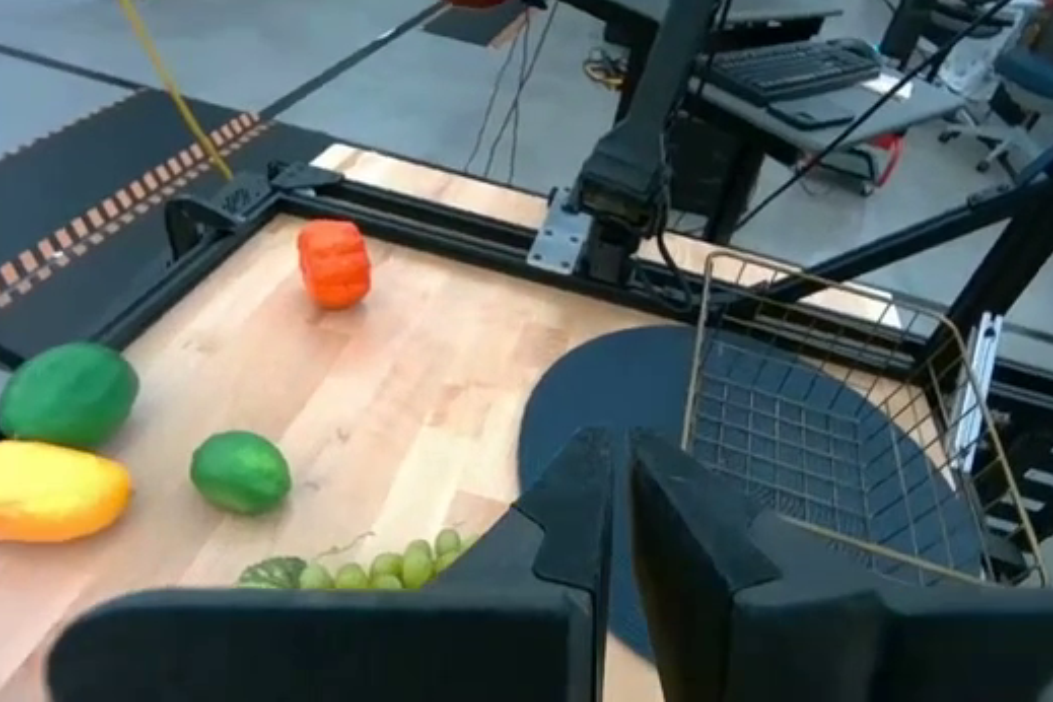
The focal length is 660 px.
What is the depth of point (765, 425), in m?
0.60
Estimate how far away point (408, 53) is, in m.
3.38
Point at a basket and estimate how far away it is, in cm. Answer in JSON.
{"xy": [859, 449], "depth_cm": 59.5}
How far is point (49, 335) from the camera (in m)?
1.59
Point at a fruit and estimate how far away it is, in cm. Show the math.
Position in the image: (69, 390)
Edge pixels: (60, 445), (76, 343)
Apparent size = √((76 - 60)² + (445 - 343)²) = 103 px
Real size ≈ 7.1 cm
Distance = focal length × real size / apparent size = 660 × 7.1 / 103 = 45.5 cm
